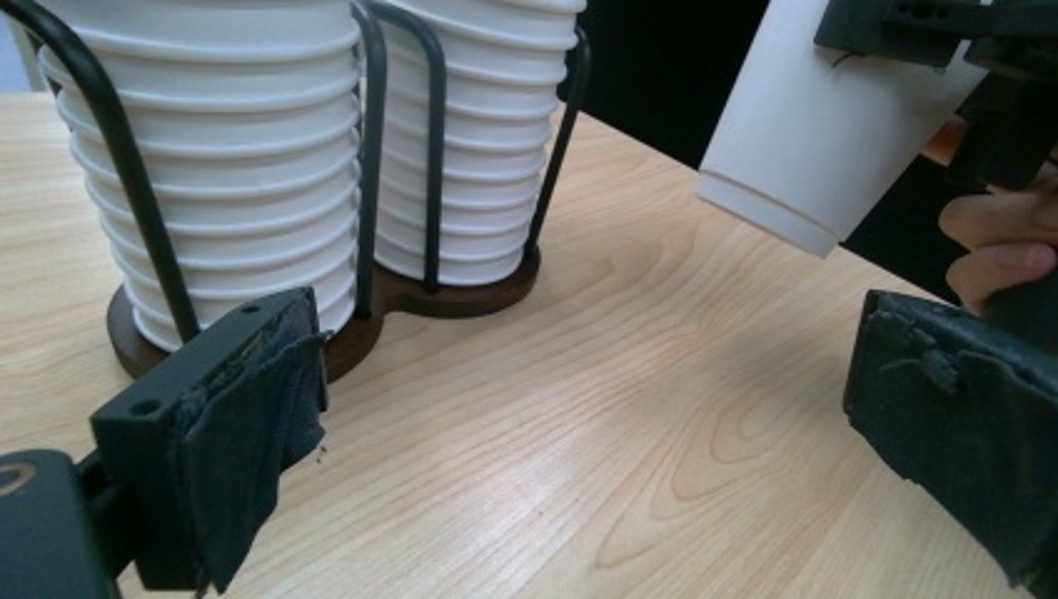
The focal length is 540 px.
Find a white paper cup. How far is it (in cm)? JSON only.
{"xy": [832, 118], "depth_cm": 18.3}
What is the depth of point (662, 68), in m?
1.224
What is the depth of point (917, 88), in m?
0.174
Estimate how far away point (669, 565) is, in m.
0.184
